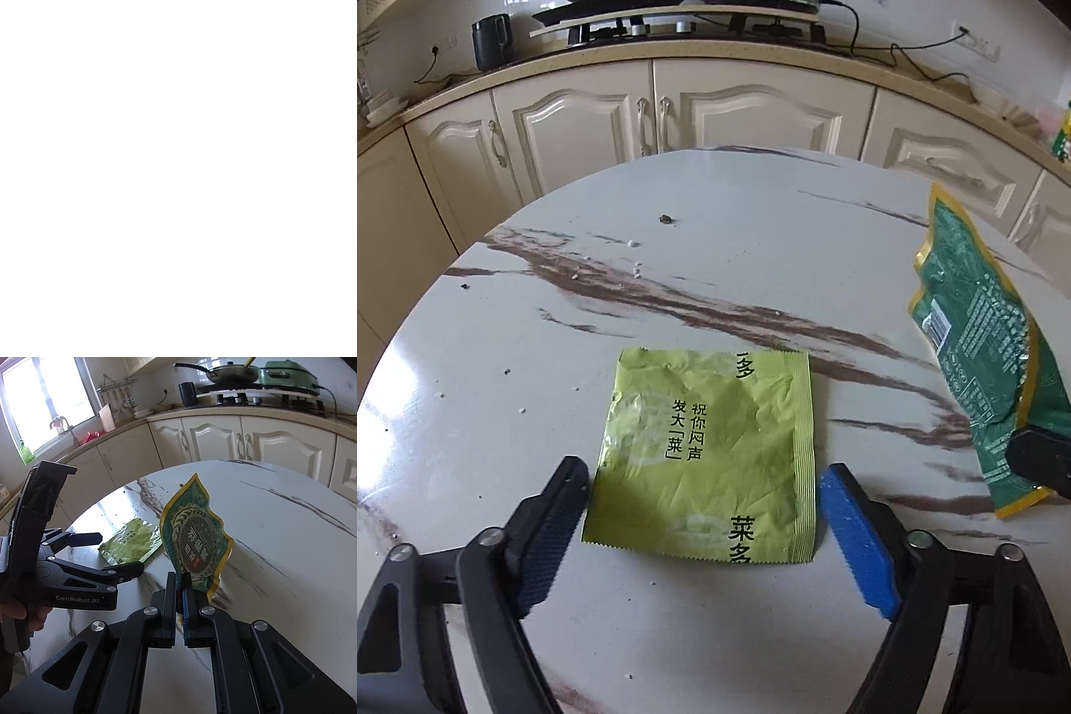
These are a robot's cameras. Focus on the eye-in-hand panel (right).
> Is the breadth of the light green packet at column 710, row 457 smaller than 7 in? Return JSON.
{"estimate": true}
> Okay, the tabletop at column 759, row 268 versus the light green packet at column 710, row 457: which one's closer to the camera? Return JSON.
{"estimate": "light green packet"}
